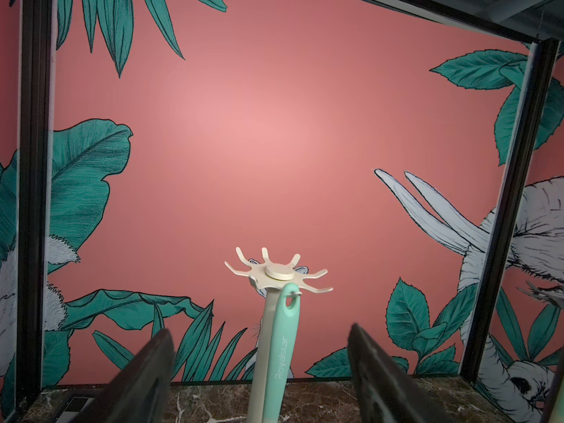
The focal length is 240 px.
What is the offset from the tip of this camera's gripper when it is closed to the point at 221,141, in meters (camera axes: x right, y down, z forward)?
(-0.134, -0.201, 0.443)

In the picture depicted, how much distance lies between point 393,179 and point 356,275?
27.1cm

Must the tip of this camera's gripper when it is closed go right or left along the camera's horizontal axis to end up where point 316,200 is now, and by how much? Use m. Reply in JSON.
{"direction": "right", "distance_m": 0.095}

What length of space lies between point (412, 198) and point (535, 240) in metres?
0.343

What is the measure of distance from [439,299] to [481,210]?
28.3 cm

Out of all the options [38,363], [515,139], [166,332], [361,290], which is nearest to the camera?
[166,332]

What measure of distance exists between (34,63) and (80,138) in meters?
0.134

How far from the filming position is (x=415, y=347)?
2.600 ft

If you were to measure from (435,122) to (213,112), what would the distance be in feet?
2.014

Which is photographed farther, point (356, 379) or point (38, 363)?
point (38, 363)

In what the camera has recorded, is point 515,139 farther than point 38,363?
Yes

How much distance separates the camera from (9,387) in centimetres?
43.7

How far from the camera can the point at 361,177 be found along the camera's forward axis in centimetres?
66.6

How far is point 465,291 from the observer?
815mm

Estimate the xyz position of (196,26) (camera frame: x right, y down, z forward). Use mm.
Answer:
(-187, -377, 491)

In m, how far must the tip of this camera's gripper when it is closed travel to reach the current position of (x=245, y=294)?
0.541

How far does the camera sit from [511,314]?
770 millimetres

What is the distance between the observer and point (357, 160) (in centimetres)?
65.7

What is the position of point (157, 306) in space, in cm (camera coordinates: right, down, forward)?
(-30.0, 21.2, 54.3)

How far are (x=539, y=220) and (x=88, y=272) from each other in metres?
1.164

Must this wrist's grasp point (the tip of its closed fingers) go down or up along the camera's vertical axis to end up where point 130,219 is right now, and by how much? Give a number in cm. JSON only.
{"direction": "up", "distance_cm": 3.1}

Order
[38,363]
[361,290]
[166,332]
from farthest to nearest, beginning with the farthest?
[361,290], [38,363], [166,332]

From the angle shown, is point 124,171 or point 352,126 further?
point 352,126

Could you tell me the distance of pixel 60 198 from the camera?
1.482ft

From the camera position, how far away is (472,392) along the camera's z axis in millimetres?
744

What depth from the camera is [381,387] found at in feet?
0.248

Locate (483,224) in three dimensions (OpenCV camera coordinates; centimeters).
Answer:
(61.2, 3.6, 79.5)
